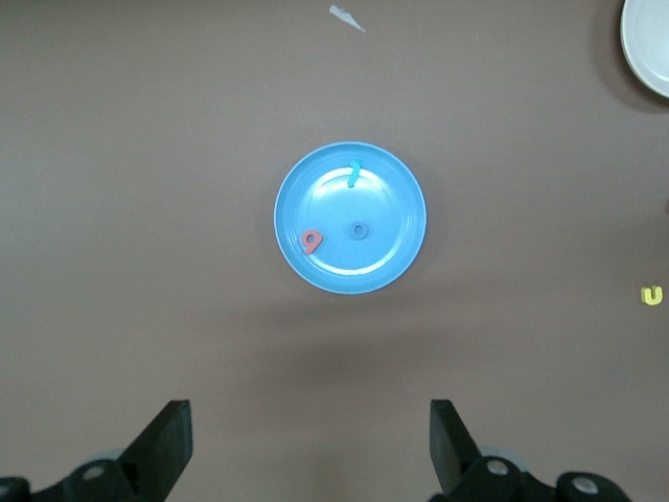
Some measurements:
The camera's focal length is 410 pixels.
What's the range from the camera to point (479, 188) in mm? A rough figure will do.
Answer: 541 mm
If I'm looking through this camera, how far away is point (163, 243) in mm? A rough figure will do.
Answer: 562 mm
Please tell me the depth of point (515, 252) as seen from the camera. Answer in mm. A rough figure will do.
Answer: 550 mm
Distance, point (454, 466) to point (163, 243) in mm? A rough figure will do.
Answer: 529 mm
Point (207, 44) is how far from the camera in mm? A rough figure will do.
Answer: 528 mm
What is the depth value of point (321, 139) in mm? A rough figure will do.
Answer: 539 mm
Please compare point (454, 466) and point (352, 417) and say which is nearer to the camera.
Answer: point (454, 466)
